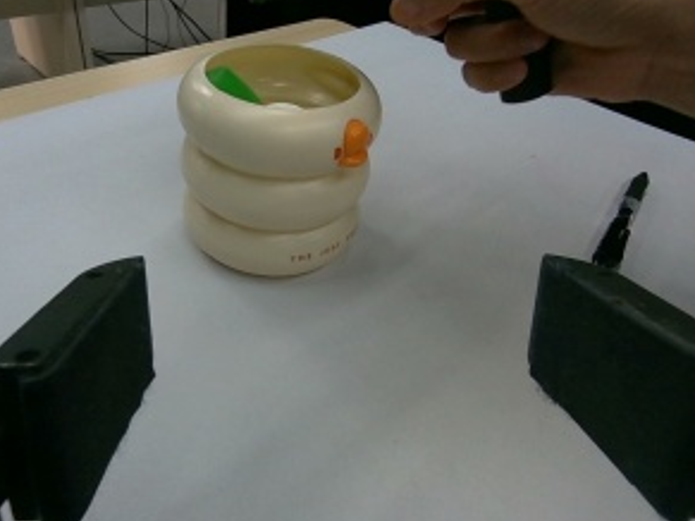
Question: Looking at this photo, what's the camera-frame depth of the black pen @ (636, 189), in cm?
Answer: 37.9 cm

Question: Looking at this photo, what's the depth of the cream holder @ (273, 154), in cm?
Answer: 23.0 cm

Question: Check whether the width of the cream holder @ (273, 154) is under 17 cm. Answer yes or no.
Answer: yes

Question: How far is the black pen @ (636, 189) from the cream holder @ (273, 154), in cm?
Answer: 30.1 cm

